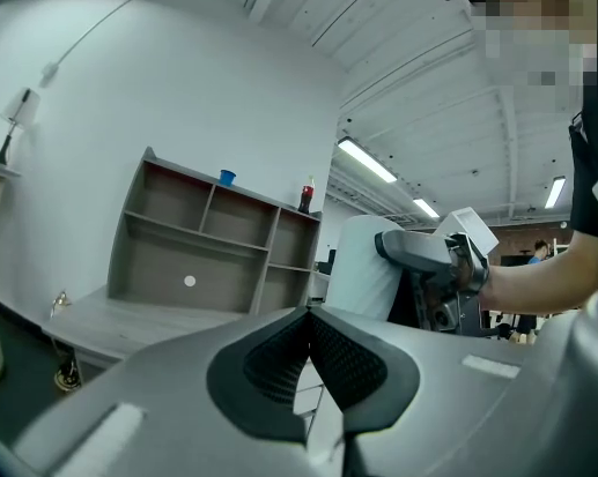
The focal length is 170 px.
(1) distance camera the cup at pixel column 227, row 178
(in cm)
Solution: Somewhere near 72.2 cm.
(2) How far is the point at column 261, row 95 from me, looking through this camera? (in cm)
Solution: 88.3 cm from the camera.
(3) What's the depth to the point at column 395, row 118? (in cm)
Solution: The camera is 175.0 cm from the point at column 395, row 118.
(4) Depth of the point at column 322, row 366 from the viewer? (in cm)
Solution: About 9.6 cm from the camera.
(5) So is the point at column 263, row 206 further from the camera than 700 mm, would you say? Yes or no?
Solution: Yes
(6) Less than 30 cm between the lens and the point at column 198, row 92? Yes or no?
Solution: No
